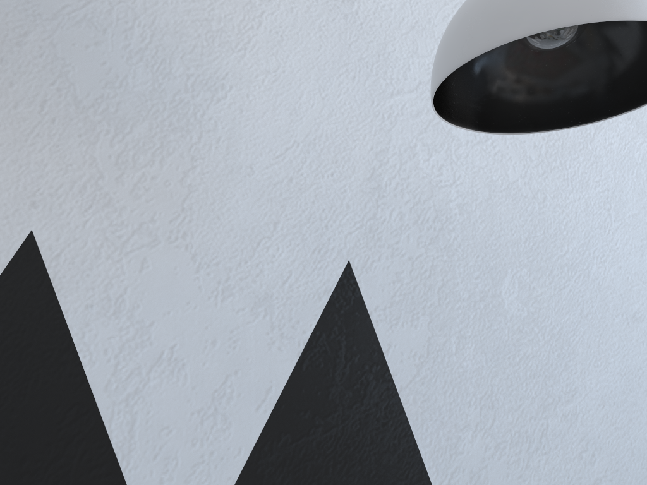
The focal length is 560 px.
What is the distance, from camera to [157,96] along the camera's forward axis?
0.58 metres

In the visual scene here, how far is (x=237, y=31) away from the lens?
0.62 metres

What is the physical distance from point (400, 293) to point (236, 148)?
245 millimetres

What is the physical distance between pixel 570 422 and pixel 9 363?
0.63 metres

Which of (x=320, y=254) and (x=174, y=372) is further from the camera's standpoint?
(x=320, y=254)

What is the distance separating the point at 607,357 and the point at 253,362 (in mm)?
467

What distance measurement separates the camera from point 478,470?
0.64 meters

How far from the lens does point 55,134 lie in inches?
21.4

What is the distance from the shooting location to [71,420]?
51 centimetres

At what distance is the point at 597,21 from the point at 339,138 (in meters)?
0.33

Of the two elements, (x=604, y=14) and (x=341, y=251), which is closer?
(x=604, y=14)

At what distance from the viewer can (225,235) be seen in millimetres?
584

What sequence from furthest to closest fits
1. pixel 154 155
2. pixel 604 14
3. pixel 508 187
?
pixel 508 187, pixel 154 155, pixel 604 14

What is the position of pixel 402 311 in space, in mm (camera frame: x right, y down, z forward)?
(91, 73, 640)

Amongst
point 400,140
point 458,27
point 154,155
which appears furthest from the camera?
point 400,140

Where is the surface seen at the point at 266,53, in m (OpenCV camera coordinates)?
(-0.06, -0.22, 0.63)

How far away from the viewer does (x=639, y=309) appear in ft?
2.48

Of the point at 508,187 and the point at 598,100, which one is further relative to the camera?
the point at 508,187

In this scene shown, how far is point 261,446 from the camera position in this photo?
1.86 feet

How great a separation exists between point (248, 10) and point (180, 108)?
14 centimetres

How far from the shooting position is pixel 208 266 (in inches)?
22.6

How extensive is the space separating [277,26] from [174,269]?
30 centimetres

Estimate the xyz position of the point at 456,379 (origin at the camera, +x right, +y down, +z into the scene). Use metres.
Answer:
(0.15, 0.15, 0.65)
